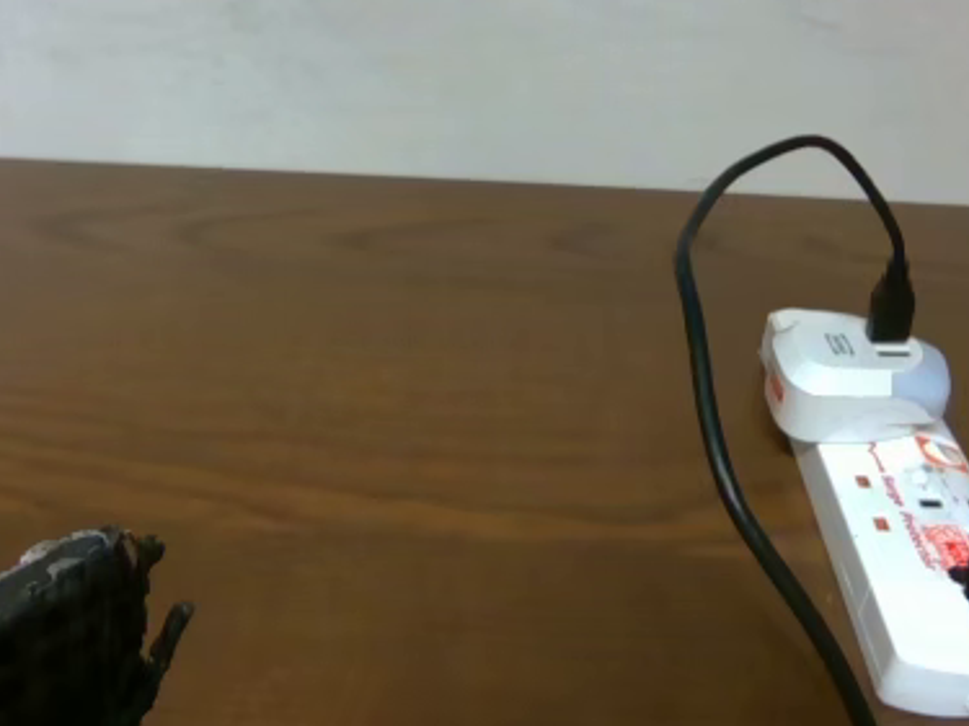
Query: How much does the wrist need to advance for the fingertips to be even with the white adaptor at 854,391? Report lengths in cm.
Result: The white adaptor at 854,391 is 21.5 centimetres ahead.
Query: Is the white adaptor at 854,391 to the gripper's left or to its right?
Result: I'm going with right.
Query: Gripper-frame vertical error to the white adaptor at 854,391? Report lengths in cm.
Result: Go 10.0 centimetres down.
